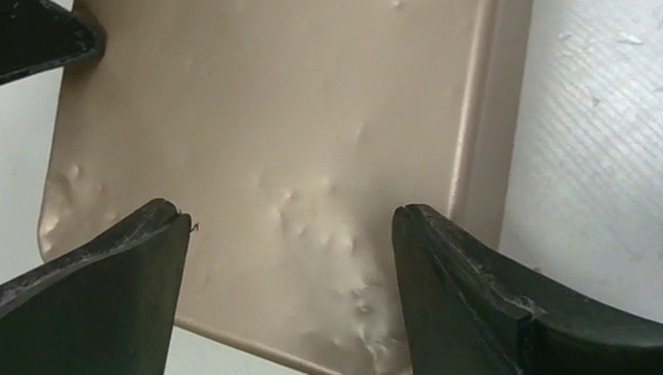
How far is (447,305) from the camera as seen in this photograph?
10.2cm

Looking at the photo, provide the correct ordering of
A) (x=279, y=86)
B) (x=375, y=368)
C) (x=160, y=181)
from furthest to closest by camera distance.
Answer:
(x=160, y=181)
(x=279, y=86)
(x=375, y=368)

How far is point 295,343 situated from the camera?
0.634 ft

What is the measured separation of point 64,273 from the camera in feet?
0.30

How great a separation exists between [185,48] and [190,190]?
0.181 feet

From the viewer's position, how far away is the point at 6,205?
0.38 meters

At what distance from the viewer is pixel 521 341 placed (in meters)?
0.07

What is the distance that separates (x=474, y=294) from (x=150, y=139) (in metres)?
0.17

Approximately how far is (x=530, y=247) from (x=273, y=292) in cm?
9.9

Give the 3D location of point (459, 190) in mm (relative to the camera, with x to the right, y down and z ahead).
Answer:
(37, 1, 176)

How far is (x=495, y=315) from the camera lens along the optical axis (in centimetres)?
8.0

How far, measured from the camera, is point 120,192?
233mm

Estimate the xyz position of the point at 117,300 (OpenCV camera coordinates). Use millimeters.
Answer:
(-35, 19, 97)

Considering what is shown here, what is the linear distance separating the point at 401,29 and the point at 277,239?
0.08m

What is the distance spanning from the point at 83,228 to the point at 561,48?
202 millimetres

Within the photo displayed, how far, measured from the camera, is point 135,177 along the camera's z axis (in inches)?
9.02

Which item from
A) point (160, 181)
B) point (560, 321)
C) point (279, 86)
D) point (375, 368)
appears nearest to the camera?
point (560, 321)

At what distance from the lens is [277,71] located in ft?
0.67

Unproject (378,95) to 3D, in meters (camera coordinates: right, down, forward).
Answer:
(0.015, -0.029, 0.188)

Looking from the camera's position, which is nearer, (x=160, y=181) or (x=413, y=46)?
(x=413, y=46)

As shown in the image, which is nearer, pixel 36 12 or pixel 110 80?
pixel 36 12

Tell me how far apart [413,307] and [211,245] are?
0.327ft
